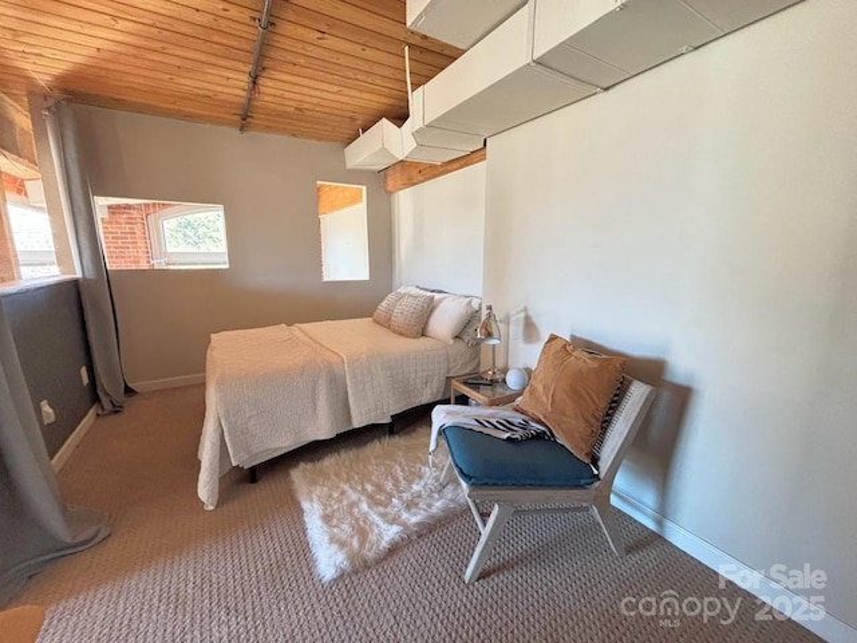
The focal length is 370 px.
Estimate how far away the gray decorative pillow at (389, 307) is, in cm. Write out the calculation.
Endpoints: (399, 290), (384, 327)
Physical span ≈ 35.7 cm
Apparent span = √((399 - 384)² + (327 - 290)²) = 40 px
Depth = focal length · physical span / apparent span = 370 · 35.7 / 40 = 330.2 cm
